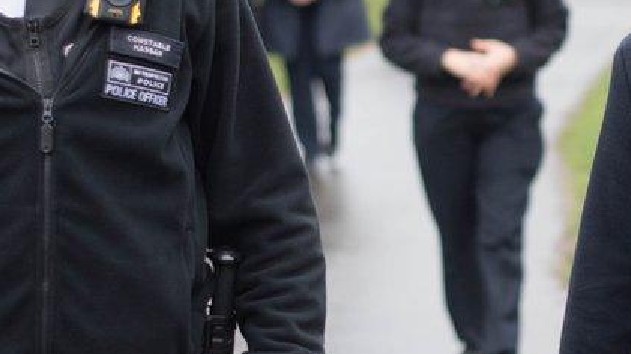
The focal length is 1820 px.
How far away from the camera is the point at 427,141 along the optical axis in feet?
24.0

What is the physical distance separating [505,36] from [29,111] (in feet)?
15.0

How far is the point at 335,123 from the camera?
11.7m

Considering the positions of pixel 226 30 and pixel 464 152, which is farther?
pixel 464 152

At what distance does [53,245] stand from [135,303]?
0.17m

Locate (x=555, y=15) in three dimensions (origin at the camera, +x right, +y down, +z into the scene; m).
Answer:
(0.99, -0.67, 7.48)

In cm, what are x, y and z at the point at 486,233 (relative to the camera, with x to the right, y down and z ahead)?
(67, 22, 710)

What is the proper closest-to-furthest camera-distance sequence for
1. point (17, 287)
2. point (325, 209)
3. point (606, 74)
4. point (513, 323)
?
point (17, 287)
point (513, 323)
point (325, 209)
point (606, 74)

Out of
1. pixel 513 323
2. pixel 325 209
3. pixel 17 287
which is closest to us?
pixel 17 287

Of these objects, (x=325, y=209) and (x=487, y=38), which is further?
(x=325, y=209)

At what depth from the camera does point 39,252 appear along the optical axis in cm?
300

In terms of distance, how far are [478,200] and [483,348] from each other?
23.2 inches

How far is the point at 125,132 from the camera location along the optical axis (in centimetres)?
303

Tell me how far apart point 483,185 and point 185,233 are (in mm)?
4201

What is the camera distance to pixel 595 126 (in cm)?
1291

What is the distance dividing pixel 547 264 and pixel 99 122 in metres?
6.23

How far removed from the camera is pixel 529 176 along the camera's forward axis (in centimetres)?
731

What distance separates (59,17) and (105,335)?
541 mm

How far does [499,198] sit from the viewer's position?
7.17 m

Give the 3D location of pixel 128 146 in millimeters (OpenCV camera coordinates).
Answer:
(-309, -51, 3032)

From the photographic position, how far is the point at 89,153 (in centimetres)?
301

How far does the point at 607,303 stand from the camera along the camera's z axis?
330 cm

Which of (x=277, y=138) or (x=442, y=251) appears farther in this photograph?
(x=442, y=251)
